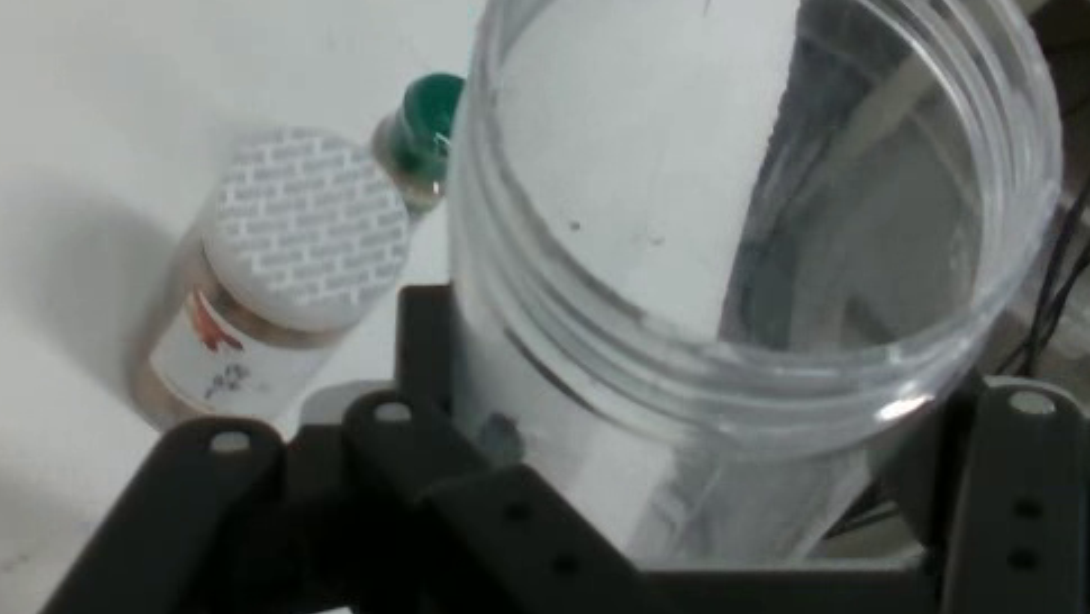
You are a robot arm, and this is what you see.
Can you estimate how wide the white lid at column 309, row 226 actually is? Roughly is fine. -> 6 cm
If I'm looking through this camera, how far away is the white lid at column 309, row 226? Roughly is fine. -> 42 cm
